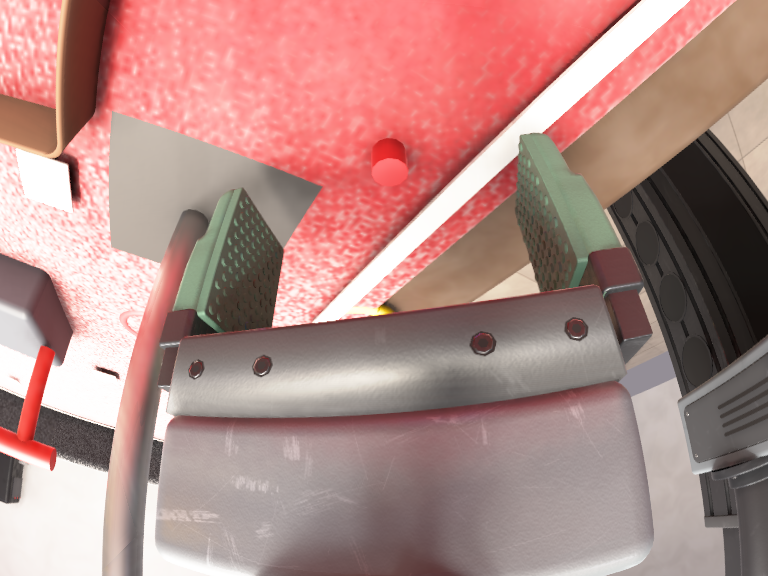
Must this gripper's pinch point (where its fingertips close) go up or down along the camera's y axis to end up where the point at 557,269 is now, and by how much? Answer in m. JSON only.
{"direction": "down", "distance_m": 0.028}

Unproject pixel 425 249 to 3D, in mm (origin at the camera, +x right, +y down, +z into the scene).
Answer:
(22, -21, 196)

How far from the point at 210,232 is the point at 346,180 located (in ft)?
0.221

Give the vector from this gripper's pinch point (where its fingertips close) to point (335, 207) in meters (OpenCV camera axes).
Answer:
(-0.023, -0.005, 0.041)

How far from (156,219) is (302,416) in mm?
159

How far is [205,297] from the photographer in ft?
0.308

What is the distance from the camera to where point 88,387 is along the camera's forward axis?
455 mm

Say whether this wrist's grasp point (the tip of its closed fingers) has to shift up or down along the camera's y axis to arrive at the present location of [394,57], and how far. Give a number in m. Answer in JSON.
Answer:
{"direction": "up", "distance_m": 0.046}

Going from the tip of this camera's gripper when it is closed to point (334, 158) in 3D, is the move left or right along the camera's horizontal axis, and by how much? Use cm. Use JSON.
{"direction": "left", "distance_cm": 2.1}

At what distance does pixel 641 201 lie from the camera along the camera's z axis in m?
0.406

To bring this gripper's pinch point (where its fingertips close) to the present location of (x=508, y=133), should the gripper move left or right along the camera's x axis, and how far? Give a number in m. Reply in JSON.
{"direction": "right", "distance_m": 0.047}

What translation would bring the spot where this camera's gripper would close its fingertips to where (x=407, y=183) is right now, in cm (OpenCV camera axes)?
(1.0, -1.4, 3.0)

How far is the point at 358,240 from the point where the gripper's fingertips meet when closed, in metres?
0.063

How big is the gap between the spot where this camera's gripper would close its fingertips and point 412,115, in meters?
0.034

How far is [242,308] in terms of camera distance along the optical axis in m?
0.110

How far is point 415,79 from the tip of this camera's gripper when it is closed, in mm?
44

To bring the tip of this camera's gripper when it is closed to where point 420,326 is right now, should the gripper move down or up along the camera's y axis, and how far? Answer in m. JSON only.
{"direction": "down", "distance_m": 0.040}

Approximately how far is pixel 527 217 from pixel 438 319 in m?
0.066

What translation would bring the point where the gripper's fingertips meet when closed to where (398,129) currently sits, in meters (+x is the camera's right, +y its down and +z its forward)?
(0.005, -0.029, 0.006)

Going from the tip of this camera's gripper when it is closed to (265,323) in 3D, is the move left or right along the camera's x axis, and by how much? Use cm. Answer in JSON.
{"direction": "left", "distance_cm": 4.3}
